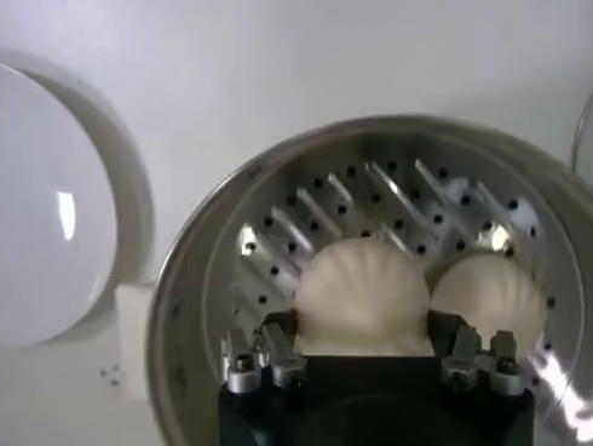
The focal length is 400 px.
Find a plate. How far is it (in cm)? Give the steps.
Location: (33, 210)
Opposite edges: (34, 81), (34, 342)
Span in the image = 342 - 81 = 261 px
Actual span ≈ 29.7 cm
Distance from the camera = focal length · actual span / span in the image = 400 · 29.7 / 261 = 45.5 cm
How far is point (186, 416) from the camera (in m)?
0.256
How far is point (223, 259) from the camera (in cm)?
29.3
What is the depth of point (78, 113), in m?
0.425
